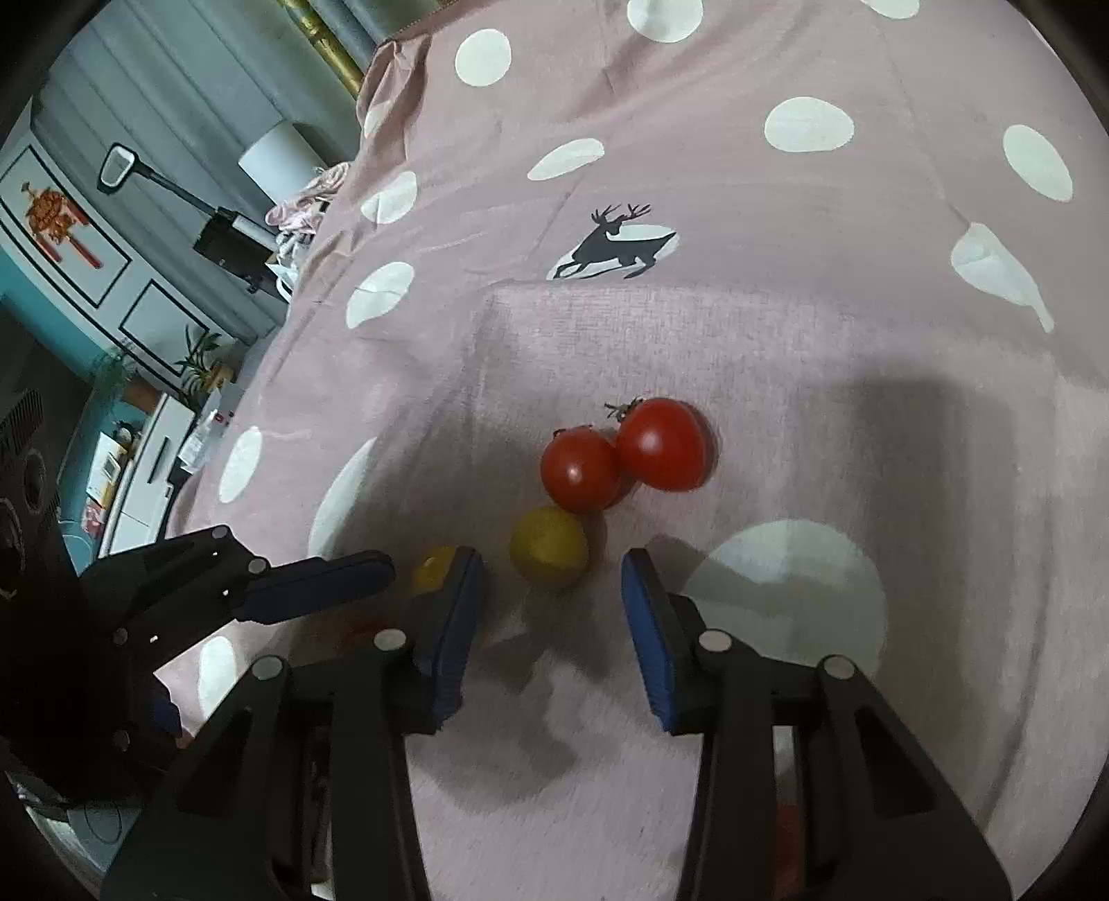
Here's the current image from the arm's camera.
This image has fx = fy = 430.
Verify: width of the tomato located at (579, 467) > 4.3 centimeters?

no

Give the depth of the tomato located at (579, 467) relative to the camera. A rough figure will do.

Close to 13 centimeters.

